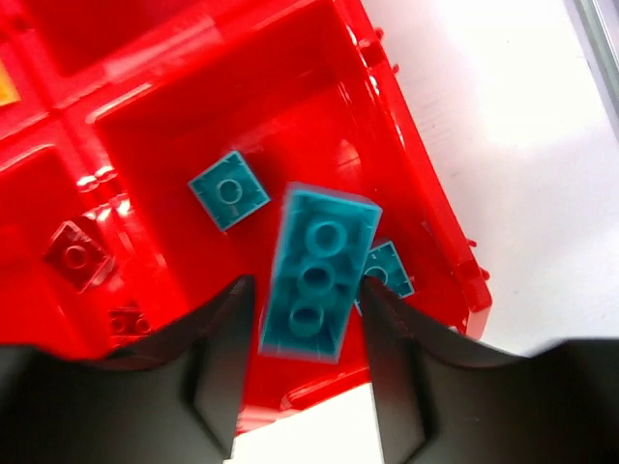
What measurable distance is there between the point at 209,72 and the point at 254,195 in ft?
0.228

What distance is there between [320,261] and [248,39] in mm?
85

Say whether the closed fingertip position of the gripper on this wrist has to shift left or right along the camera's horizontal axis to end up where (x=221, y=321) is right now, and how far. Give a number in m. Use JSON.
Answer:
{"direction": "left", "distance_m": 0.022}

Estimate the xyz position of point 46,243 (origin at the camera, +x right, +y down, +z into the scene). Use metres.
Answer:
(-0.160, 0.008, 0.232)

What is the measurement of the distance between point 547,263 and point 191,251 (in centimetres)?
19.8

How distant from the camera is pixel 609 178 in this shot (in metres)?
0.211

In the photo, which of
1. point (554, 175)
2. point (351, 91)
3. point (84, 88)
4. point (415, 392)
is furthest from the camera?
point (554, 175)

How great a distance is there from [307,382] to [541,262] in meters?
0.151

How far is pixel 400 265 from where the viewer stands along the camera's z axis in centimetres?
20.4

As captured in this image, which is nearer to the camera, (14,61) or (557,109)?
(14,61)

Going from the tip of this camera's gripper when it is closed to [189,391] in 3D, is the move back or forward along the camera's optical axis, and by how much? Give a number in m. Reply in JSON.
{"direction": "back", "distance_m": 0.078}

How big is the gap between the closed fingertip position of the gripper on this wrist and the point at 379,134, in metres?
0.072

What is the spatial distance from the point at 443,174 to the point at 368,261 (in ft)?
0.221

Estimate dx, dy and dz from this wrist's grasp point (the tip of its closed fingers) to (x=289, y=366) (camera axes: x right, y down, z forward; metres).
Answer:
(-0.009, 0.053, 0.056)

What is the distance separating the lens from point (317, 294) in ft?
0.447

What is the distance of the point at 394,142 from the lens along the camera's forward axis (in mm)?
147

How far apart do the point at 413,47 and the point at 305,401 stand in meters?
0.199

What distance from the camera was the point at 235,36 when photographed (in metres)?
0.137

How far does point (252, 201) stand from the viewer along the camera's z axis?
20.1 cm

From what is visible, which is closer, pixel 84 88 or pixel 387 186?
pixel 84 88

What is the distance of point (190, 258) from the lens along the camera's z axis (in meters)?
0.169

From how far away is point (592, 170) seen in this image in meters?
0.211

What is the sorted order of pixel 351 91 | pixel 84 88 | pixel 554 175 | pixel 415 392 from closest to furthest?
pixel 415 392 → pixel 84 88 → pixel 351 91 → pixel 554 175

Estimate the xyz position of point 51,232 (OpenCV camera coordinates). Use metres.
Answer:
(-0.155, 0.001, 0.230)

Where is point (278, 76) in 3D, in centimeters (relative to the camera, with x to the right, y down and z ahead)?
(-1.4, -7.6, 18.7)

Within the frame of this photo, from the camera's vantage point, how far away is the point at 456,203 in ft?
0.716

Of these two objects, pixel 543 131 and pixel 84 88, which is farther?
pixel 543 131
